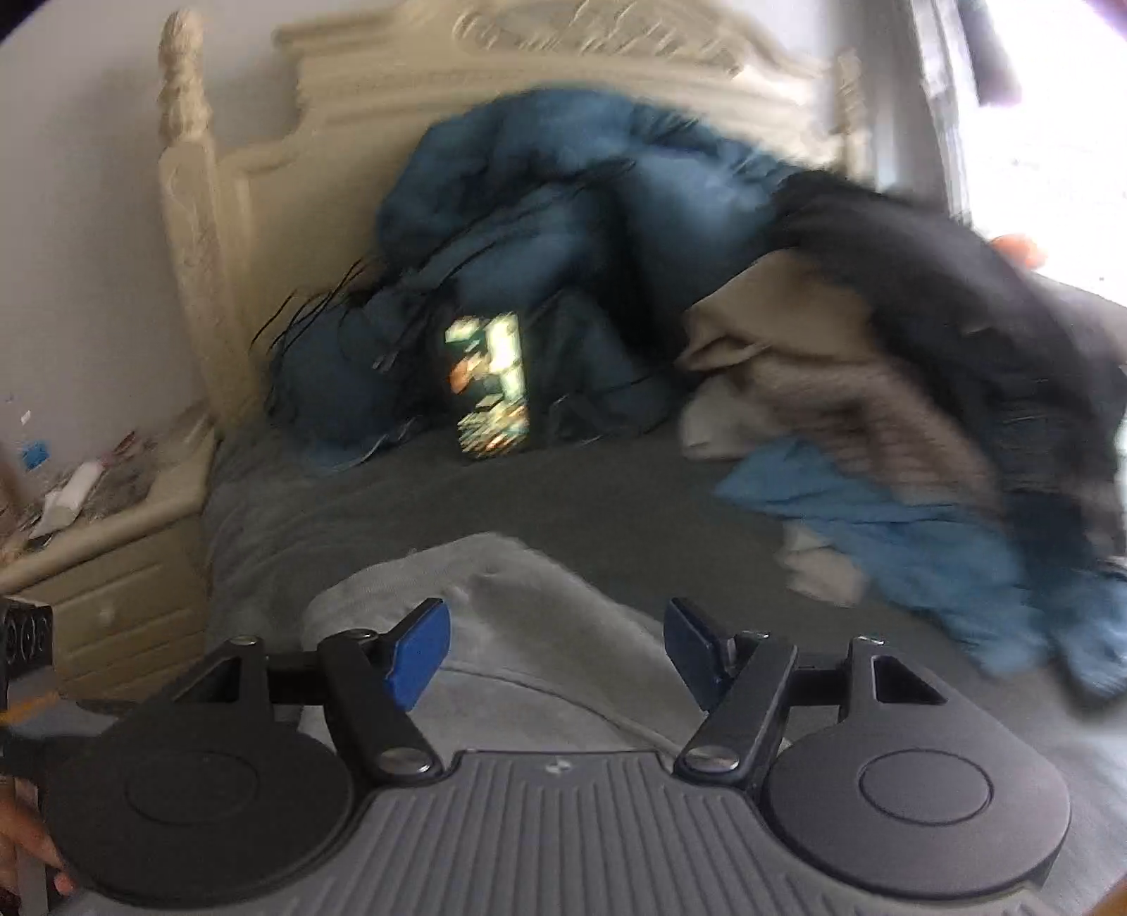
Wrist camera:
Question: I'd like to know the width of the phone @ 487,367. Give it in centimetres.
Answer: 8.2

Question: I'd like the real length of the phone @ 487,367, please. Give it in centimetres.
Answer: 15.3

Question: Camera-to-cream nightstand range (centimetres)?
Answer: 56.6

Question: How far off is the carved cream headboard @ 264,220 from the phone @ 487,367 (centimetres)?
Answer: 56.6

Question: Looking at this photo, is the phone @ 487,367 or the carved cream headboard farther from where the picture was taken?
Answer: carved cream headboard

